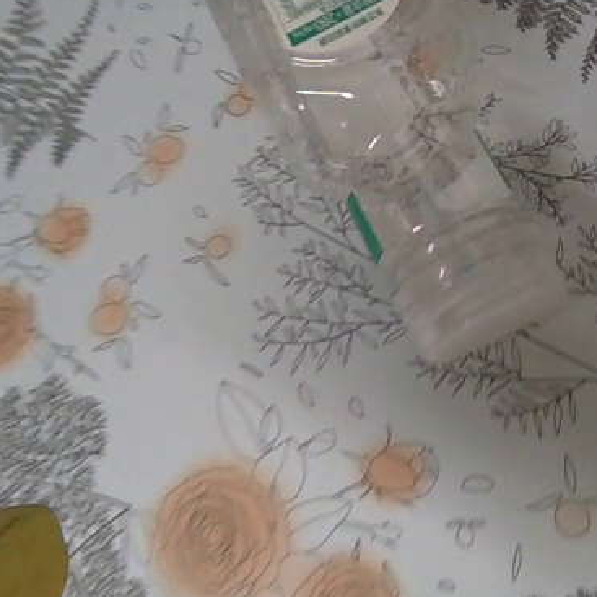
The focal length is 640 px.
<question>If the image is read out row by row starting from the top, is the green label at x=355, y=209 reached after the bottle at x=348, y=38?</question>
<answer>yes</answer>
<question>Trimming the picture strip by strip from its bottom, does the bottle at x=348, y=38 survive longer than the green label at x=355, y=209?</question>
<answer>yes</answer>
